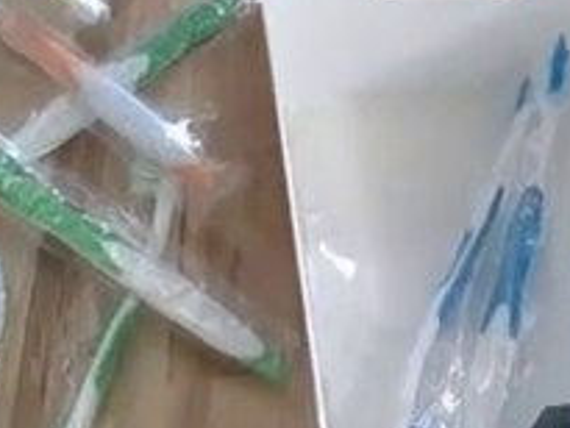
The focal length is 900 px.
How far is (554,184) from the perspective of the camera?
33.0 cm

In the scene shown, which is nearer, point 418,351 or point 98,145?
point 418,351

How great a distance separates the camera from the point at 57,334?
312mm

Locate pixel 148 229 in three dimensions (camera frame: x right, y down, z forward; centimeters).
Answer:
(-4.3, 0.6, 32.4)

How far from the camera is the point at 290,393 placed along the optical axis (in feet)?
0.98

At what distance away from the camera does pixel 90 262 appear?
324 millimetres

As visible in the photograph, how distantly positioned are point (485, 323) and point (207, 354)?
9.3 cm

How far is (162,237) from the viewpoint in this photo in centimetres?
32.2

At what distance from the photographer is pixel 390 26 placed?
32.5 centimetres

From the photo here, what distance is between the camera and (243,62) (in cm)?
37.6

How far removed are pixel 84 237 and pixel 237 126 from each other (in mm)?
74

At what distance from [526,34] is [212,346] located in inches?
6.27

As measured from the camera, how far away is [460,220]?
33.4cm

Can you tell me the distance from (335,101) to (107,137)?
0.262 feet

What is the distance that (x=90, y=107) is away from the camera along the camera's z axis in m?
0.35

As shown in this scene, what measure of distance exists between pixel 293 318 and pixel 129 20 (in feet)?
0.48

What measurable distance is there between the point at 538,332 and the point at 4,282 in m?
0.18

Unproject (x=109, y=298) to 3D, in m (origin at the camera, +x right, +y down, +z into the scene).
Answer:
(-0.054, 0.029, 0.319)

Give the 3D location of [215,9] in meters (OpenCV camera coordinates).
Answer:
(-0.025, -0.082, 0.388)
